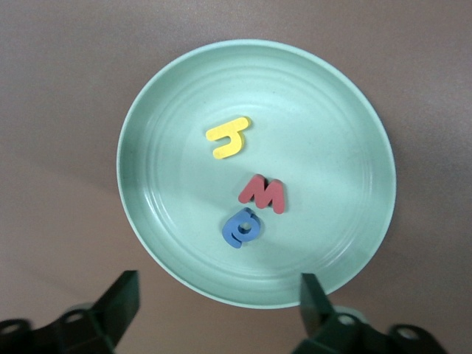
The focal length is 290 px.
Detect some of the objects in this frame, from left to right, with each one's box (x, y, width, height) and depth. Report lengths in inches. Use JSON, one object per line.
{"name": "light green plate", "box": [117, 40, 279, 268], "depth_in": 7.9}
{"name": "yellow letter", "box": [206, 117, 45, 42], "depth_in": 8.1}
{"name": "blue letter", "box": [222, 208, 38, 41], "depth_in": 9.3}
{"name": "red letter", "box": [238, 174, 47, 40], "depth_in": 8.5}

